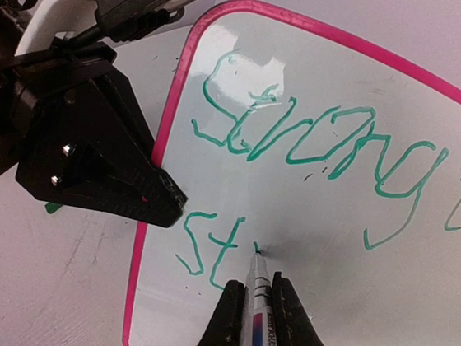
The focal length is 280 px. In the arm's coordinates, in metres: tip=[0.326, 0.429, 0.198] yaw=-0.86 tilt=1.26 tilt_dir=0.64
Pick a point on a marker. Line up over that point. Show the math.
Marker: pixel (258, 333)
Going straight down, the gripper lands at: (263, 290)
Offset right in the picture ≈ -0.008 m
Offset up in the picture ≈ -0.020 m
Picture right, in the arm's axes = (cos(yaw), sin(yaw)) = (cos(-0.86), sin(-0.86)) = (0.652, -0.758)
Picture up, in the arm's axes = (-sin(yaw), cos(yaw)) = (0.758, 0.652)
Move = offset right × picture right + offset up × picture up = -0.008 × (0.652, -0.758) + (-0.020) × (0.758, 0.652) = (-0.020, -0.007) m
New position = tip + move = (0.326, 0.429) + (-0.020, -0.007) = (0.306, 0.422) m
Length of the move = √((-0.020)² + (-0.007)²) = 0.021 m
Lined up already (within 0.02 m)? 0.021 ≥ 0.02, so no
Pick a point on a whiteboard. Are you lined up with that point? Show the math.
Whiteboard: pixel (310, 144)
Going straight down, the gripper lands at: (263, 290)
Offset right in the picture ≈ 0.018 m
Offset up in the picture ≈ 0.058 m
Picture right, in the arm's axes = (cos(yaw), sin(yaw)) = (cos(-0.86), sin(-0.86)) = (0.652, -0.758)
Picture up, in the arm's axes = (-sin(yaw), cos(yaw)) = (0.758, 0.652)
Move = offset right × picture right + offset up × picture up = 0.018 × (0.652, -0.758) + 0.058 × (0.758, 0.652) = (0.056, 0.024) m
New position = tip + move = (0.326, 0.429) + (0.056, 0.024) = (0.382, 0.453) m
Length of the move = √(0.056² + 0.024²) = 0.061 m
Lined up (within 0.02 m)? 0.061 ≥ 0.02, so no
